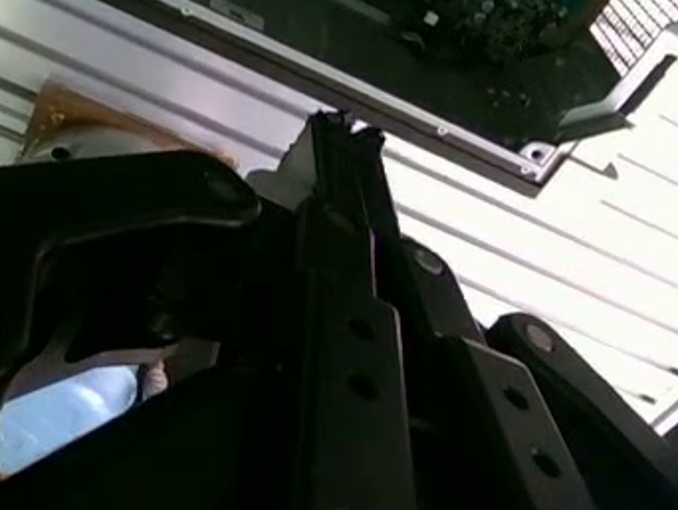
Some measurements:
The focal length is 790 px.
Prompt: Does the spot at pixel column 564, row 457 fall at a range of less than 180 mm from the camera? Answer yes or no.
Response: Yes.

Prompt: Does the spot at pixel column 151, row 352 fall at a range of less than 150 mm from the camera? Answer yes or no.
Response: Yes.

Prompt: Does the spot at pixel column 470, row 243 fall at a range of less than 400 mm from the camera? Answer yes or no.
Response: No.

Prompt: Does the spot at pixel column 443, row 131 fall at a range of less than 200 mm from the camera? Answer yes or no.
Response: No.

